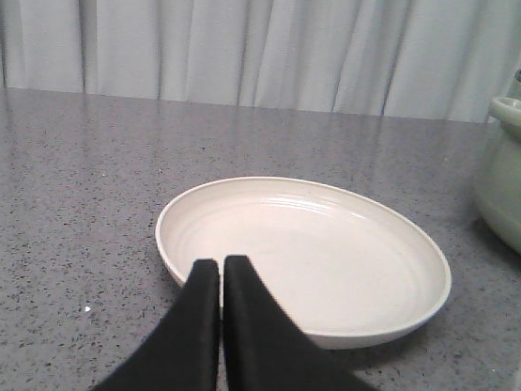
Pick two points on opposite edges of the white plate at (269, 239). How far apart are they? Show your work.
Physical span ≈ 19.3 cm
Endpoints: (174, 198), (435, 311)
Span in pixels = √((435 - 174)² + (311 - 198)²) = 284 px
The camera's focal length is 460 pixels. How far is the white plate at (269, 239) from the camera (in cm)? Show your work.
Distance = focal length · physical span / span in pixels = 460 · 19.3 / 284 = 31.3 cm
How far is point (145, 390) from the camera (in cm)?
6.4
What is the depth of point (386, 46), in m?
0.74
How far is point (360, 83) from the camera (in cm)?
75.1
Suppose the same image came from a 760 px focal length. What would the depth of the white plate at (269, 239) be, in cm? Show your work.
Distance = focal length · physical span / span in pixels = 760 · 19.3 / 284 = 51.6 cm
